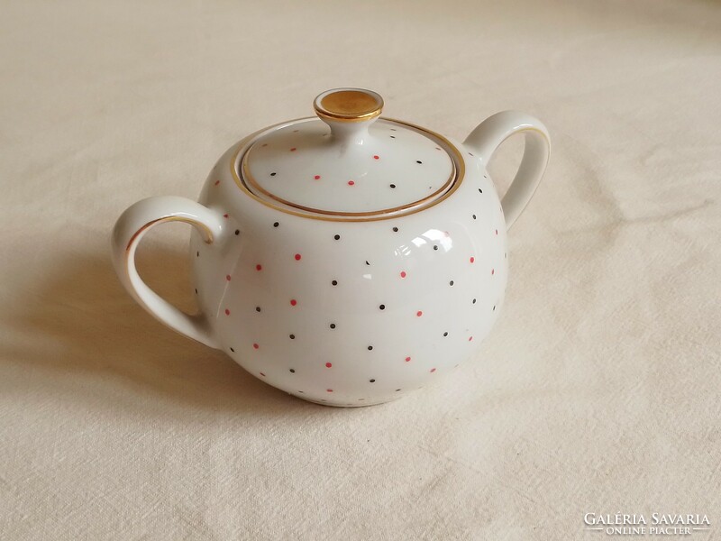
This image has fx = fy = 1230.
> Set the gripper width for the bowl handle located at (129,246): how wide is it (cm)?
3.8 cm
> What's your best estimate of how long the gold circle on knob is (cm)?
2.5 cm
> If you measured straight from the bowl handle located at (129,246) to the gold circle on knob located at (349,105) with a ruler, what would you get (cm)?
9.4 cm
